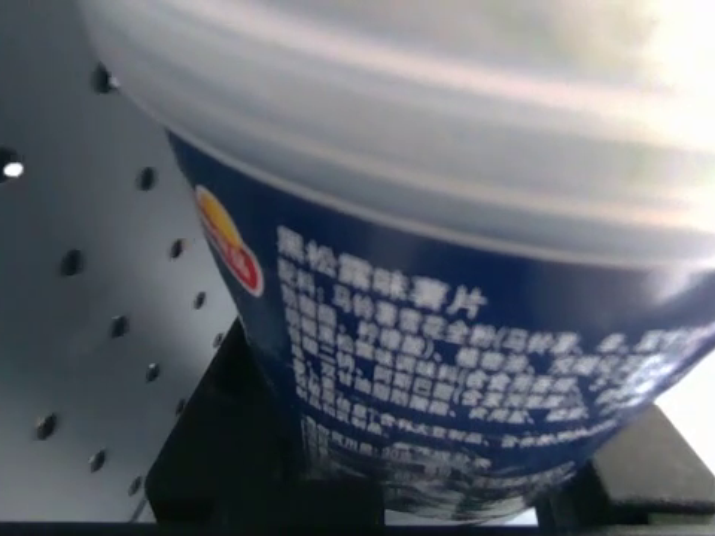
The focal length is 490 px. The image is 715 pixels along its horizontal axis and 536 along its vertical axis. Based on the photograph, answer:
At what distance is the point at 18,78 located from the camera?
0.084 metres

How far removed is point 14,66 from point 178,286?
0.075 metres

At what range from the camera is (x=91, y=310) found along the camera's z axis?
117mm

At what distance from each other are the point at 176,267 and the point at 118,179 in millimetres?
36

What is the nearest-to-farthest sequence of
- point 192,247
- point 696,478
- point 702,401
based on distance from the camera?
point 696,478 < point 192,247 < point 702,401

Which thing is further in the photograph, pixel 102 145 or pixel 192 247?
pixel 192 247

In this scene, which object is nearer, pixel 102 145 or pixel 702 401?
pixel 102 145

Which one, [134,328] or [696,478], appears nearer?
[696,478]

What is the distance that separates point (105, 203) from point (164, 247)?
26 millimetres

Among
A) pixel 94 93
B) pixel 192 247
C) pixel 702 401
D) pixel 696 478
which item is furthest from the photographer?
pixel 702 401

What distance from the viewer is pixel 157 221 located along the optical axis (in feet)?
0.427

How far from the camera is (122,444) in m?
0.141

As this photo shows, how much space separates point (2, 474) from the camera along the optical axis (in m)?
0.104

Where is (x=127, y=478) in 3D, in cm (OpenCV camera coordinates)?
(-6.9, 6.3, 14.7)

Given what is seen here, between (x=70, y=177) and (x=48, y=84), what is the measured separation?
0.019 meters

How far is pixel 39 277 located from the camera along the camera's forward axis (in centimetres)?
10.0

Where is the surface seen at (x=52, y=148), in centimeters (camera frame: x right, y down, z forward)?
(-5.9, -2.3, 9.5)

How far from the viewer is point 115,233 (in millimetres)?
118

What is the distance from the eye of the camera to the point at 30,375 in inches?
4.11

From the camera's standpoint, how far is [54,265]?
10.3 cm

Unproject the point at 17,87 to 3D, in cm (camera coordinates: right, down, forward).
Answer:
(-5.8, -3.1, 8.5)
